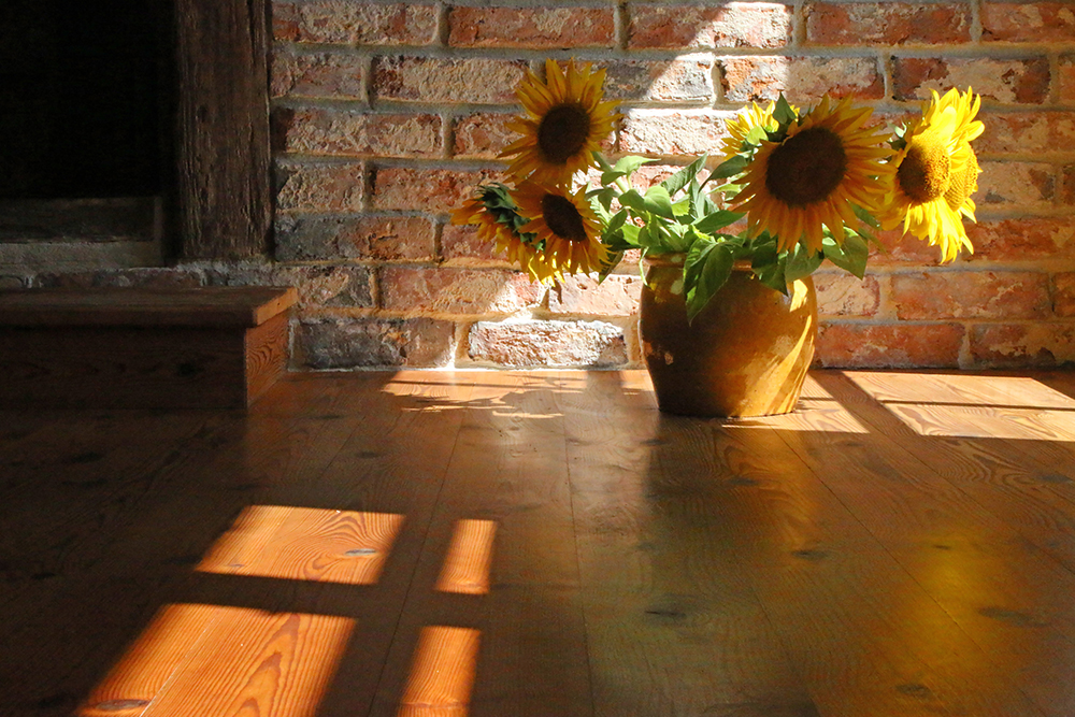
* **true length of the pale patched brick at pixel (800, 79):** 0.2 metres.
* **the bouquet of sunflowers at pixel (736, 202) len:** 0.6 metres.
* **estimated width of the terracotta vase at pixel (727, 344):** 0.2 metres.
* **farther of the bouquet of sunflowers at pixel (736, 202) and the weathered brick at pixel (532, 28):** The weathered brick.
* **the weathered brick at pixel (532, 28) estimated length:** 0.2 metres.
* **3D dist the terracotta vase at pixel (727, 344) to the pale patched brick at pixel (800, 79):** 0.5 metres.
* **the dark sunflower center at pixel (806, 167) grip opening:** 0.1 metres.
* **the dark sunflower center at pixel (806, 167) vs the pale patched brick at pixel (800, 79) farther:** The pale patched brick.
